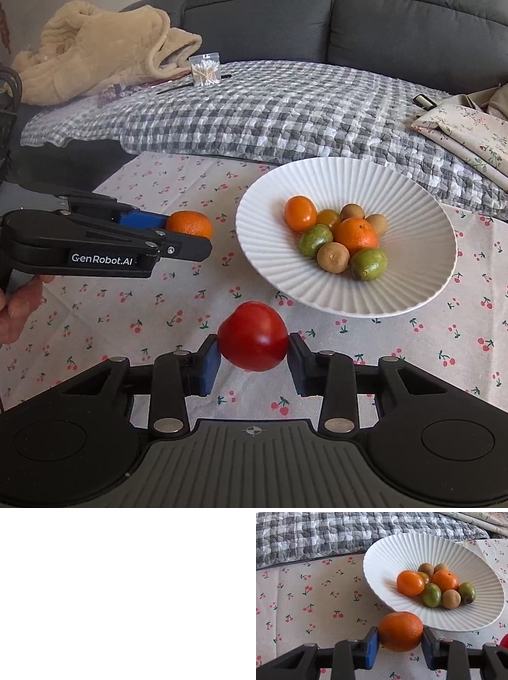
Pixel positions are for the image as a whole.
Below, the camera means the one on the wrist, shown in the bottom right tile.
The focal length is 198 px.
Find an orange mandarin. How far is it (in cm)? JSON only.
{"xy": [400, 631], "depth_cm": 13.9}
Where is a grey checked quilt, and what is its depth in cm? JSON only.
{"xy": [310, 518], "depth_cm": 32.5}
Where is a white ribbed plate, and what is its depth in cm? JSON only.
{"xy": [483, 616], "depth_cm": 24.0}
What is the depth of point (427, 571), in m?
0.302
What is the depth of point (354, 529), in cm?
34.6
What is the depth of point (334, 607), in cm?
25.9
